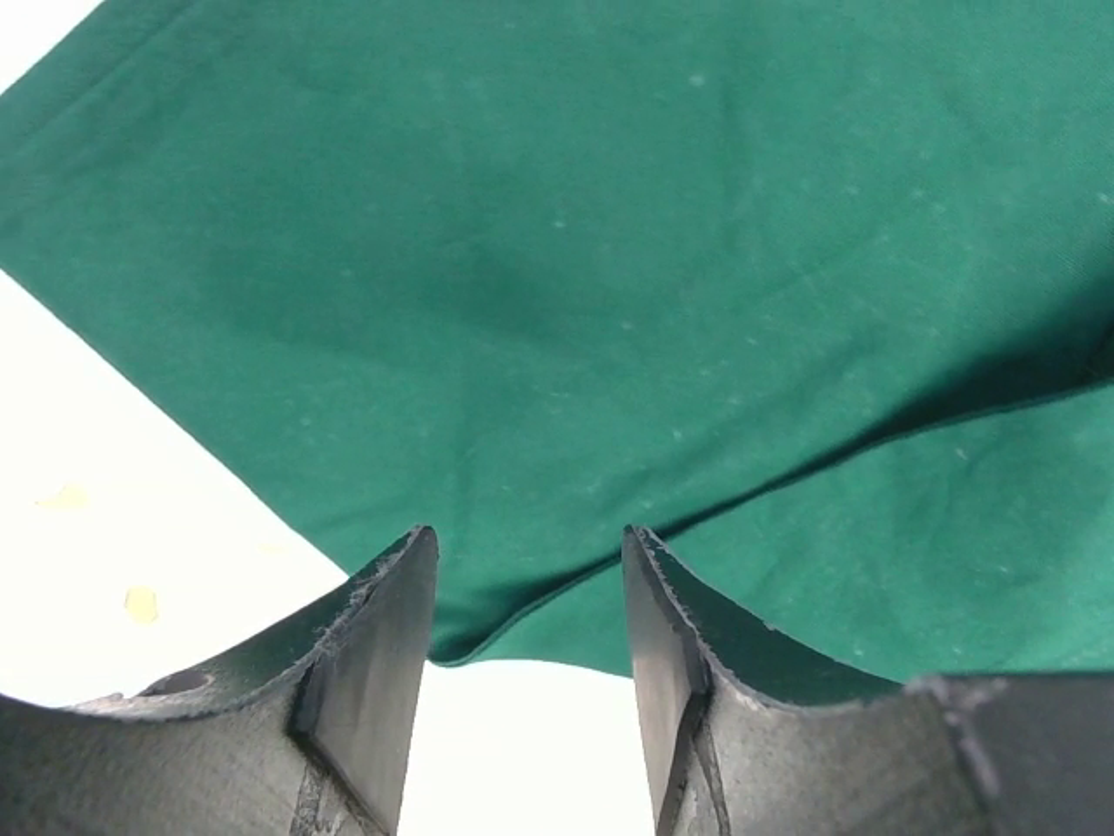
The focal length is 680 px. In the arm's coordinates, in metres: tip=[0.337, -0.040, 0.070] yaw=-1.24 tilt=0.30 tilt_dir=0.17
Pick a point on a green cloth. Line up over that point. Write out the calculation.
Green cloth: pixel (744, 277)
Where the gripper would land: (528, 405)
Offset right in the picture ≈ 0.058 m
Offset up in the picture ≈ 0.037 m
Picture right, in the arm's axes = (cos(yaw), sin(yaw)) = (cos(-1.24), sin(-1.24)) = (0.325, -0.946)
Picture up, in the arm's axes = (-sin(yaw), cos(yaw)) = (0.946, 0.325)
Move = offset right · picture right + offset up · picture up = 0.058 · (0.325, -0.946) + 0.037 · (0.946, 0.325) = (0.054, -0.043) m
Target = tip + move = (0.337, -0.040) + (0.054, -0.043) = (0.391, -0.083) m
Distance to move = √(0.054² + (-0.043)²) = 0.069 m
Already lined up (within 0.02 m)? 0.069 ≥ 0.02, so no
